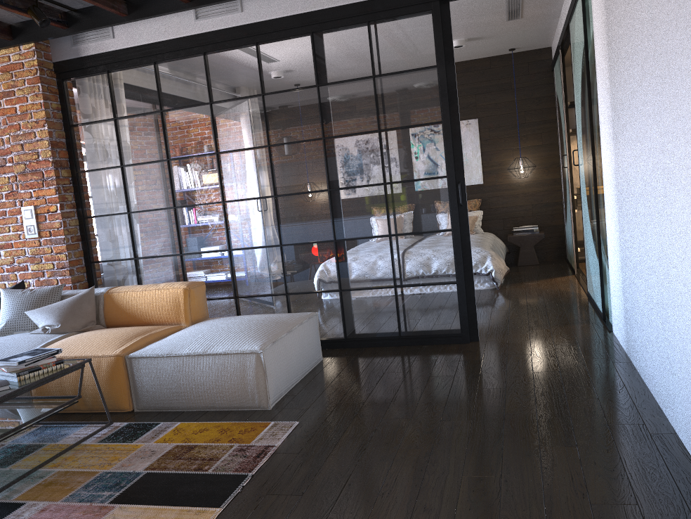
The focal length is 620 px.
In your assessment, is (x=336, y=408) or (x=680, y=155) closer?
(x=680, y=155)

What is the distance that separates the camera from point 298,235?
15.4 ft

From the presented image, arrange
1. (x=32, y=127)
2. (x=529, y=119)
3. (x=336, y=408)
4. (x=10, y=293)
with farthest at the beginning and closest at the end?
(x=529, y=119) > (x=32, y=127) > (x=10, y=293) > (x=336, y=408)

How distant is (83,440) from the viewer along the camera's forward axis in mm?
3217

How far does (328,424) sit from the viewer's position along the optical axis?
3.15m

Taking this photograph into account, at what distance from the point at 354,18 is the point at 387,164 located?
1033 millimetres

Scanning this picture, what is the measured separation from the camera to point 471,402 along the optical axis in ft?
10.6

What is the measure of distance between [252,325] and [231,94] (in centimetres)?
186

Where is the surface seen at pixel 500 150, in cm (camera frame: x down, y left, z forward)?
(-145, -205, 827)

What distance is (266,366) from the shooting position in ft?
11.4

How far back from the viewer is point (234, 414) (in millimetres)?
3457

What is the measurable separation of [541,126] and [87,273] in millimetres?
5824

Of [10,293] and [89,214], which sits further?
[89,214]

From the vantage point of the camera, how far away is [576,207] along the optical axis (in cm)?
762

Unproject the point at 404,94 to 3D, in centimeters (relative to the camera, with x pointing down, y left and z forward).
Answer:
(-115, -41, 435)

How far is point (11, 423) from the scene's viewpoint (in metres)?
3.08

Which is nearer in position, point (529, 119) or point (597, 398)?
point (597, 398)

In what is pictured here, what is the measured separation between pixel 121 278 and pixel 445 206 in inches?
107

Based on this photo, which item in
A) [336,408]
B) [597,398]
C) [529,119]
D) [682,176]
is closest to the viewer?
[682,176]

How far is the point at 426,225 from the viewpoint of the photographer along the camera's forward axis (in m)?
4.43

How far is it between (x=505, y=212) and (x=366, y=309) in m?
4.35

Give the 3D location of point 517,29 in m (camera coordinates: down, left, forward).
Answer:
(-2.52, -1.89, 6.85)

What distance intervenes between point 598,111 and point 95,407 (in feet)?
12.6
